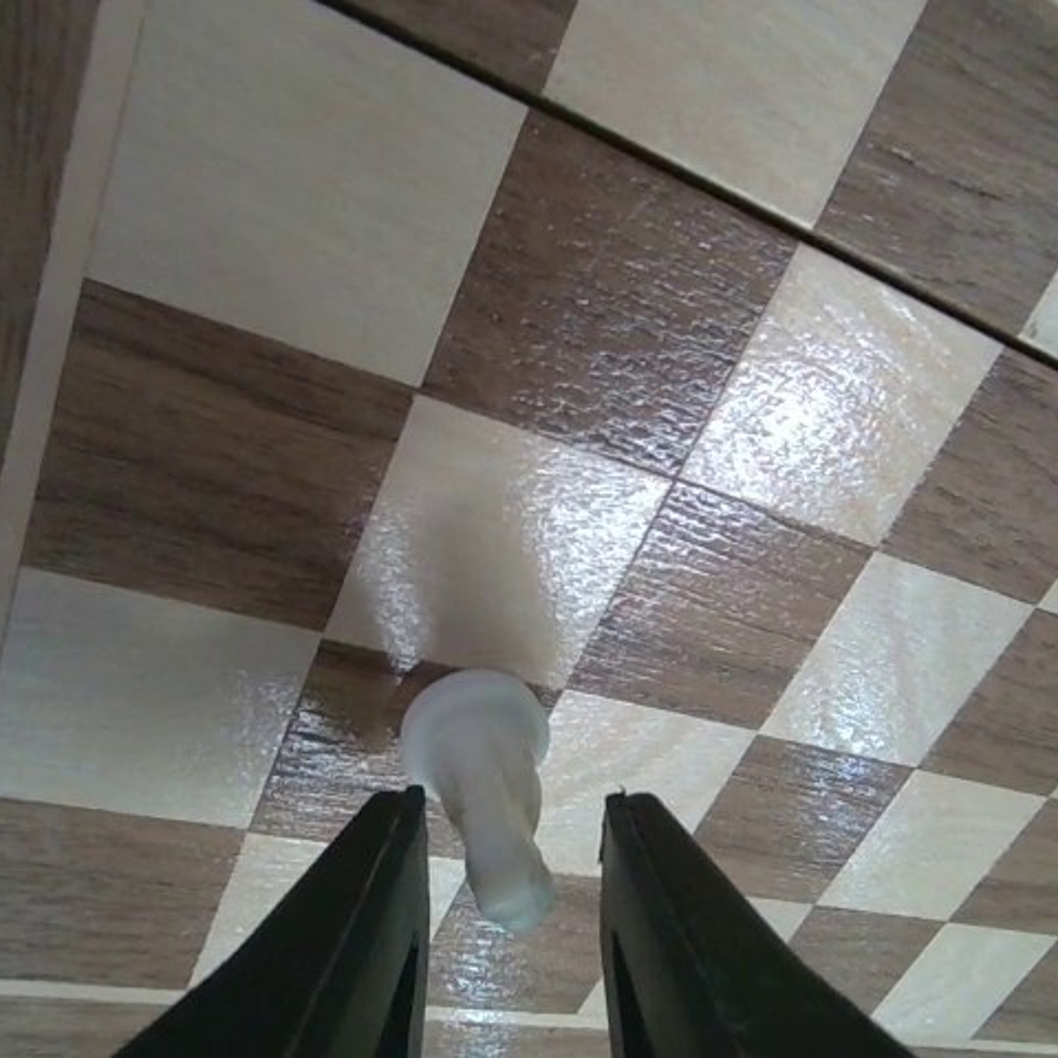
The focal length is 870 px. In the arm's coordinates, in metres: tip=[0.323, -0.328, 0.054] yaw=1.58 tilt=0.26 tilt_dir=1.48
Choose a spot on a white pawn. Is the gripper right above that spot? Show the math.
White pawn: at (472, 728)
Going straight down, the gripper lands at: (518, 843)
Gap right in the picture ≈ -0.003 m
Gap up in the picture ≈ 0.009 m
Picture right, in the arm's axes = (cos(yaw), sin(yaw)) = (cos(1.58), sin(1.58)) = (-0.009, 1.000)
Picture up, in the arm's axes = (-sin(yaw), cos(yaw)) = (-1.000, -0.009)
Move = gap right × picture right + gap up × picture up = -0.003 × (-0.009, 1.000) + 0.009 × (-1.000, -0.009) = (-0.009, -0.003) m
Target = tip + move = (0.323, -0.328) + (-0.009, -0.003) = (0.314, -0.331) m
Length of the move = √((-0.009)² + (-0.003)²) = 0.009 m
Lined up (within 0.02 m)? 0.009 < 0.02, so yes
